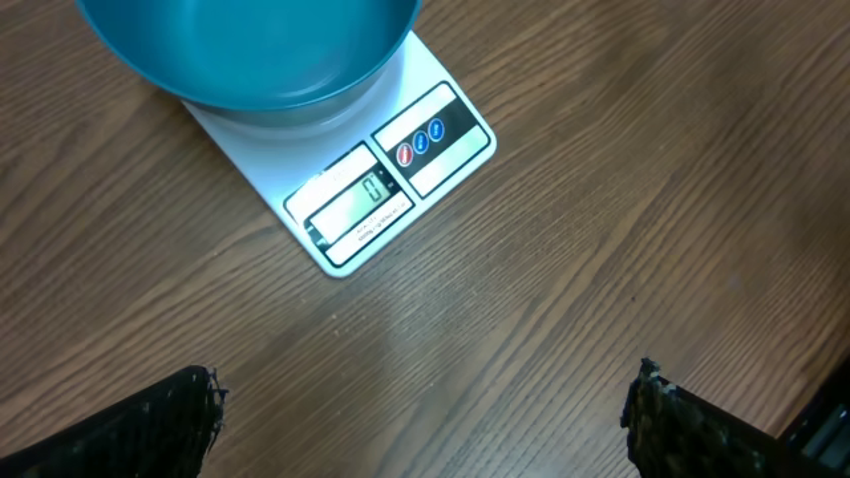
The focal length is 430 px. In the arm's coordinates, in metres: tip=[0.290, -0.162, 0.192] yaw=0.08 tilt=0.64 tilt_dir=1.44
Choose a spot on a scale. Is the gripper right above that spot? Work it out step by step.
Scale: at (349, 173)
Where the gripper would land: (379, 338)
Offset right in the picture ≈ -0.023 m
Offset up in the picture ≈ 0.106 m
Picture right, in the arm's axes = (cos(yaw), sin(yaw)) = (cos(0.08), sin(0.08)) = (0.997, 0.080)
Picture up, in the arm's axes = (-sin(yaw), cos(yaw)) = (-0.080, 0.997)
Move = offset right × picture right + offset up × picture up = -0.023 × (0.997, 0.080) + 0.106 × (-0.080, 0.997) = (-0.031, 0.104) m
New position = tip + move = (0.290, -0.162) + (-0.031, 0.104) = (0.259, -0.058) m
Distance to move = √((-0.031)² + 0.104²) = 0.109 m
Lined up (within 0.02 m)? 0.109 ≥ 0.02, so no
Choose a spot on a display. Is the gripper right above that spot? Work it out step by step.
Display: at (364, 197)
Where the gripper would land: (379, 338)
Offset right in the picture ≈ -0.013 m
Offset up in the picture ≈ 0.091 m
Picture right, in the arm's axes = (cos(yaw), sin(yaw)) = (cos(0.08), sin(0.08)) = (0.997, 0.080)
Picture up, in the arm's axes = (-sin(yaw), cos(yaw)) = (-0.080, 0.997)
Move = offset right × picture right + offset up × picture up = -0.013 × (0.997, 0.080) + 0.091 × (-0.080, 0.997) = (-0.020, 0.090) m
New position = tip + move = (0.290, -0.162) + (-0.020, 0.090) = (0.270, -0.072) m
Distance to move = √((-0.020)² + 0.090²) = 0.092 m
Lined up (within 0.02 m)? 0.092 ≥ 0.02, so no
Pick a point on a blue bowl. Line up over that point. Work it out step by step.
Blue bowl: at (246, 55)
Where the gripper would land: (379, 338)
Offset right in the picture ≈ -0.087 m
Offset up in the picture ≈ 0.173 m
Picture right, in the arm's axes = (cos(yaw), sin(yaw)) = (cos(0.08), sin(0.08)) = (0.997, 0.080)
Picture up, in the arm's axes = (-sin(yaw), cos(yaw)) = (-0.080, 0.997)
Move = offset right × picture right + offset up × picture up = -0.087 × (0.997, 0.080) + 0.173 × (-0.080, 0.997) = (-0.101, 0.166) m
New position = tip + move = (0.290, -0.162) + (-0.101, 0.166) = (0.189, 0.004) m
Distance to move = √((-0.101)² + 0.166²) = 0.194 m
Lined up before moving (within 0.02 m)? 0.194 ≥ 0.02, so no
